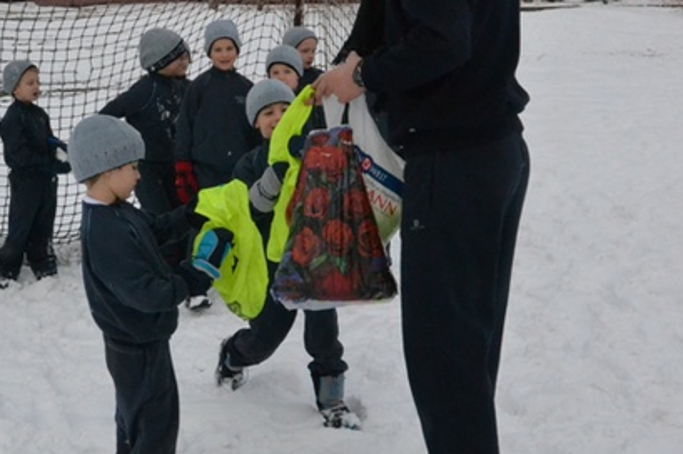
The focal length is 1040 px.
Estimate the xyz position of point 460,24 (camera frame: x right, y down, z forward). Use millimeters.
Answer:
(284, -489, 2513)

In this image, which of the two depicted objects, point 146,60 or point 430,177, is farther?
point 146,60

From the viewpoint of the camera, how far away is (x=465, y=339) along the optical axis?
2752 millimetres

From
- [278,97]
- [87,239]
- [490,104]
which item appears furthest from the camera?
[278,97]

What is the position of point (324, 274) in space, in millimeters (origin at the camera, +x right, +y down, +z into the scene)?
(-49, 137, 3023)

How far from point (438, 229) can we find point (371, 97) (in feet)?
1.45

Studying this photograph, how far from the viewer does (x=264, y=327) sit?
13.5 feet

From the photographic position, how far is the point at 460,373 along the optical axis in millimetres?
2764

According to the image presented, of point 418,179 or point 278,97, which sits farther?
point 278,97

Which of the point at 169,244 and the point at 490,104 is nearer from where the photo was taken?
the point at 490,104

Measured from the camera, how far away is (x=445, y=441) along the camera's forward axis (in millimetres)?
2804

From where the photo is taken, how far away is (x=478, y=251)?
272 cm

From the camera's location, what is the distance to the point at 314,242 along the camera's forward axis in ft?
9.96

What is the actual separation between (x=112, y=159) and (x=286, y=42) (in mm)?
2975

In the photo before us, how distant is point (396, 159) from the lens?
2.99 meters

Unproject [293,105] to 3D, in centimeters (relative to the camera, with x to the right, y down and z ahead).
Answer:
(-16, -39, 334)

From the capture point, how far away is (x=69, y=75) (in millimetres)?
14734

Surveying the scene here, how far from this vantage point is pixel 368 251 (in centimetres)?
304

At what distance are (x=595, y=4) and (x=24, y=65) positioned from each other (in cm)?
2416

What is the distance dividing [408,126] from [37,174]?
3.89m

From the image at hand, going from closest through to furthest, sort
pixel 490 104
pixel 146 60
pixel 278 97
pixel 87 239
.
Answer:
1. pixel 490 104
2. pixel 87 239
3. pixel 278 97
4. pixel 146 60

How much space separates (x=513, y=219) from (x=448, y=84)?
1.49ft

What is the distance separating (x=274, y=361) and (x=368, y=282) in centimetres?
185
